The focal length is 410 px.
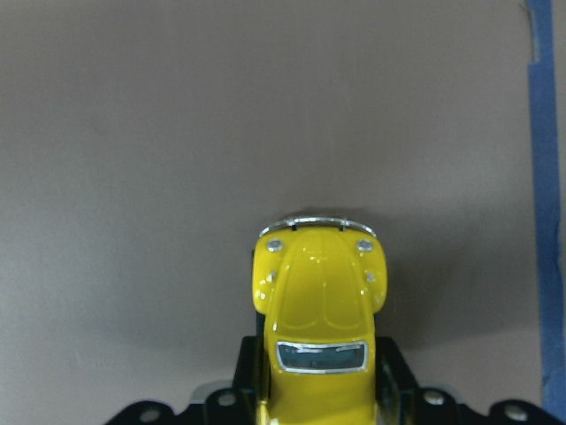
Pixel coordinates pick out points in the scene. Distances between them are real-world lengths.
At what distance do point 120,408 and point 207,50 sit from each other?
14.9 cm

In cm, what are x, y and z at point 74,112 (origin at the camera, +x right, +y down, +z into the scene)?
(-8.0, -3.8, 15.5)

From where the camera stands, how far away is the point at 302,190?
15.9 cm

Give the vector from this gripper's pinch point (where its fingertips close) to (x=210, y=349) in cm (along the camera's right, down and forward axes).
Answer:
(-4.3, -0.2, 0.7)

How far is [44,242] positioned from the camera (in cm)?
16.1

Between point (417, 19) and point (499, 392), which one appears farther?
point (499, 392)

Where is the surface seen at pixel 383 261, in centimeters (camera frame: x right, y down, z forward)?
(3.6, 1.9, 15.2)

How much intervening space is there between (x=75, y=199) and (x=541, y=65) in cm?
18.5

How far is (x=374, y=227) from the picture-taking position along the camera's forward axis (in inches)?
6.34

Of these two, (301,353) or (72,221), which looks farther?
(72,221)

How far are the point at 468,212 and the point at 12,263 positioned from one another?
0.181 m

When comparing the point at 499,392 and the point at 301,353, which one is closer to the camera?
the point at 301,353

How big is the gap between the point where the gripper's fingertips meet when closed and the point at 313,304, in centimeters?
3.2

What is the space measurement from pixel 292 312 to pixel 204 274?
0.138 ft

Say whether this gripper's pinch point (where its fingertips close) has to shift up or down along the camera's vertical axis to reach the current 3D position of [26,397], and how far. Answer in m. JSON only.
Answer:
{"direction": "down", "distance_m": 0.019}

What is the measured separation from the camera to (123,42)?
0.497 ft

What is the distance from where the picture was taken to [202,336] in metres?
0.167

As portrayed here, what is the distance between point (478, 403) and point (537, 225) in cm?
7.8

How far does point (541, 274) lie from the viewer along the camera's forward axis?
0.164 metres

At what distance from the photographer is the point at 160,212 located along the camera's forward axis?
16.0 centimetres

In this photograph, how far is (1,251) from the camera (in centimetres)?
16.2

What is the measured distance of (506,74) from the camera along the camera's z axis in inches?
6.05

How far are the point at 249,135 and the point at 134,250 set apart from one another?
64 millimetres

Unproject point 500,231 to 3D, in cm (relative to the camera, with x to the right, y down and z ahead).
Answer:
(8.4, 0.8, 16.2)

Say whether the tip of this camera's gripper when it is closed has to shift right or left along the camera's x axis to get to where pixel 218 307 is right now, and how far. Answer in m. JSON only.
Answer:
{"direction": "left", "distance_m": 0.039}
